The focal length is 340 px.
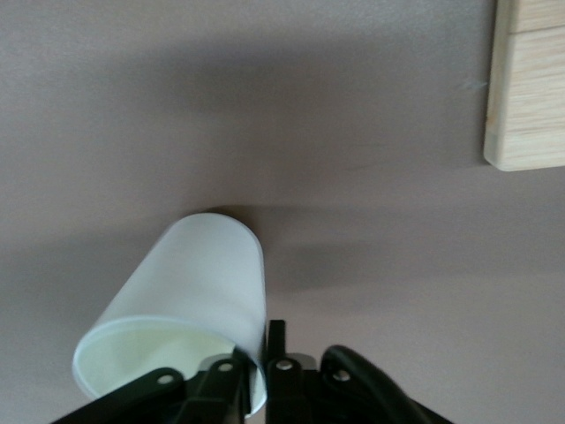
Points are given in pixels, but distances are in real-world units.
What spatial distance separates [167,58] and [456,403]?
0.282 meters

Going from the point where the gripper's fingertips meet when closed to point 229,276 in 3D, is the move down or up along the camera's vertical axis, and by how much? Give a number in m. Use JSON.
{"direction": "up", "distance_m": 0.033}

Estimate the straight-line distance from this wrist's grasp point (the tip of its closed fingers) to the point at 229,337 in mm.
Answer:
48

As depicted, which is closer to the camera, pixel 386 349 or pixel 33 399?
pixel 386 349

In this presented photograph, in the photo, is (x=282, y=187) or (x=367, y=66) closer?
(x=367, y=66)

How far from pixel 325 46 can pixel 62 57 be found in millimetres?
123

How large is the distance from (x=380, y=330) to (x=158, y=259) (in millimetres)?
144

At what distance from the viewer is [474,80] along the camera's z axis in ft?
0.476

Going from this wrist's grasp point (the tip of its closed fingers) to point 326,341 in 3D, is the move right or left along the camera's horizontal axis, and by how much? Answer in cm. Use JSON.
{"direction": "right", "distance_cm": 3.8}

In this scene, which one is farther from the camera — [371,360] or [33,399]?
[33,399]

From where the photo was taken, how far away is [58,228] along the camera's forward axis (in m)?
0.205

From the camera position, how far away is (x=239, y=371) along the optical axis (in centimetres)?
11.5

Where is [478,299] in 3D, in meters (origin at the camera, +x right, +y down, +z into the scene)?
(0.112, 0.050, 0.197)

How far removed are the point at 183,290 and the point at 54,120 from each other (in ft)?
0.395

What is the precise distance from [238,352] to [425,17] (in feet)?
0.492

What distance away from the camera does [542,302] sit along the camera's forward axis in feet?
0.631

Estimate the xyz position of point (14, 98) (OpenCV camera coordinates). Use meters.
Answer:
(-0.136, -0.058, 0.170)

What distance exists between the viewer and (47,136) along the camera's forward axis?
0.585 ft

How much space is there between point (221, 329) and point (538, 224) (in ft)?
0.537

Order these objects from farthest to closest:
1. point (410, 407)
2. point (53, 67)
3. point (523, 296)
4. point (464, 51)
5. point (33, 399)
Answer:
1. point (33, 399)
2. point (523, 296)
3. point (53, 67)
4. point (464, 51)
5. point (410, 407)

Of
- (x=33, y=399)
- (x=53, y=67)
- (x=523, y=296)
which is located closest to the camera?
(x=53, y=67)

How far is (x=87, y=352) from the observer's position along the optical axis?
0.132 metres

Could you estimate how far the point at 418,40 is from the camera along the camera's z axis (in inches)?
5.53

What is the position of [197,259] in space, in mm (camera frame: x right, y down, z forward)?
(-37, 19, 145)

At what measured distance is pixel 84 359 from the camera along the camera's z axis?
131 millimetres

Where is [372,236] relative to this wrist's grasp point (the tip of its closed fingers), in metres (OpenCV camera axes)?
(0.058, -0.047, 0.021)

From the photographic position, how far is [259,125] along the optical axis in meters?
0.164
